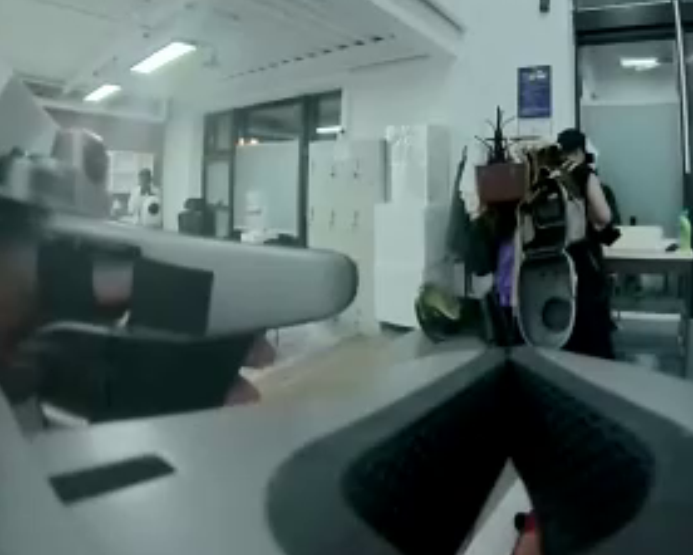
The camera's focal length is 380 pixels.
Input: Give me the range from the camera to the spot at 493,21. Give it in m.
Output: Roughly 2.47 m.
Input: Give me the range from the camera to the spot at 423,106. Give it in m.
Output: Roughly 3.05 m.
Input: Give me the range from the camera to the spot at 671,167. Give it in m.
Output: Roughly 2.05 m.
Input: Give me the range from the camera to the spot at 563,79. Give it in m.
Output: Roughly 2.21 m.
